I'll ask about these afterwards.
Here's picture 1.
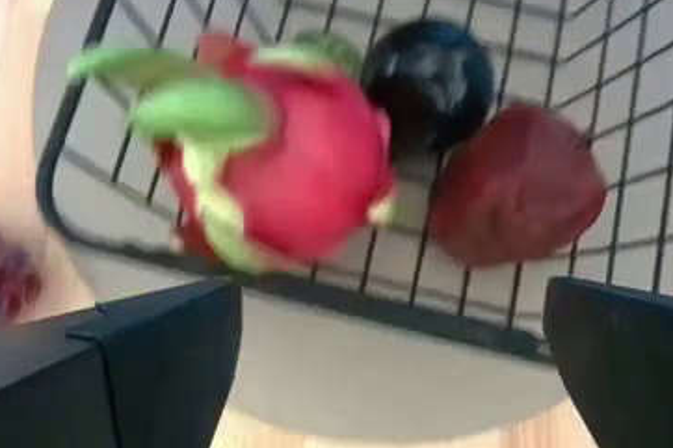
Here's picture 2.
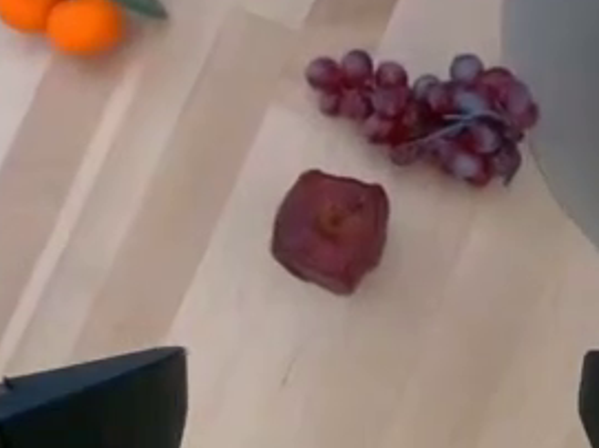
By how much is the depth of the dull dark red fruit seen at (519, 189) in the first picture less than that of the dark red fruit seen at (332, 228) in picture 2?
96 millimeters.
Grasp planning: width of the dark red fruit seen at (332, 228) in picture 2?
~56 millimeters.
